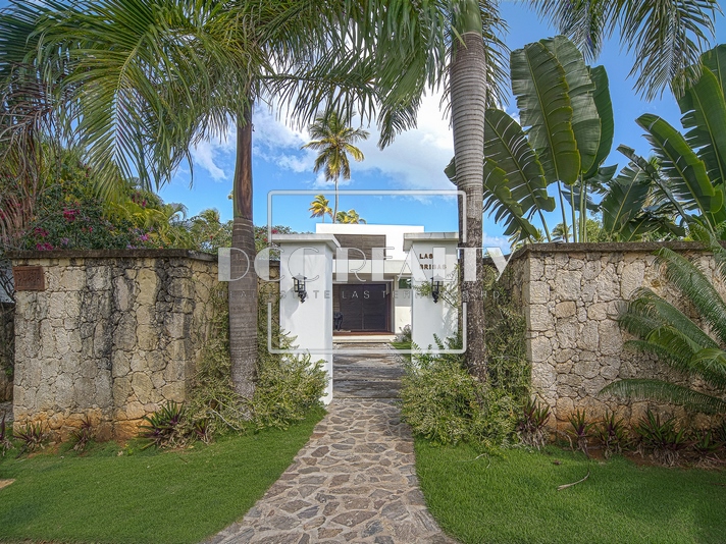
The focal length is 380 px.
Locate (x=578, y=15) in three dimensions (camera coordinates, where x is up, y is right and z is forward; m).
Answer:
(4.16, 3.50, 6.18)

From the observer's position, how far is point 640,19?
5431 mm

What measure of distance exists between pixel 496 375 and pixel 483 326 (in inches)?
30.5

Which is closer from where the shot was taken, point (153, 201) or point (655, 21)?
point (655, 21)

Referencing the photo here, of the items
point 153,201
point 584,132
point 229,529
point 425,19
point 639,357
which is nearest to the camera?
point 229,529

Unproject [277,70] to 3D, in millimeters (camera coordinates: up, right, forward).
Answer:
(3295, -1394, 6293)

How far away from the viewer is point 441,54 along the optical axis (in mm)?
4631

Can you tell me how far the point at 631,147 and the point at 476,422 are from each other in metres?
6.86

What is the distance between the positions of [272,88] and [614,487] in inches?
293

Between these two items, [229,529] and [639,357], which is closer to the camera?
[229,529]

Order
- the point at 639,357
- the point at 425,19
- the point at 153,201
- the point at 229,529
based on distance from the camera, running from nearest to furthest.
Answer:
the point at 229,529 < the point at 425,19 < the point at 639,357 < the point at 153,201

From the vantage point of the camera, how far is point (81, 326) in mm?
5795

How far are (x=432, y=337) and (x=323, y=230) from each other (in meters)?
15.3

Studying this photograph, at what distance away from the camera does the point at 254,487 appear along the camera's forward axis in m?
4.18

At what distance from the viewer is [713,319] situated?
4.57m

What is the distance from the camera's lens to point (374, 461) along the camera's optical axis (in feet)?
15.8

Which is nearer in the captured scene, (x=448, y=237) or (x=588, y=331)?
(x=588, y=331)

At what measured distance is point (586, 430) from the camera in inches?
192

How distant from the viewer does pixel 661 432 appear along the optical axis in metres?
4.70

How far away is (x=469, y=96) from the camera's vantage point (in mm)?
5360

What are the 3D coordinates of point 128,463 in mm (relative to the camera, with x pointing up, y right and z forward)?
(-2463, -3014, 4973)

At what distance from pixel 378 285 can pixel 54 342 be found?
15.7m

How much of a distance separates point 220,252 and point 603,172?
25.5 feet
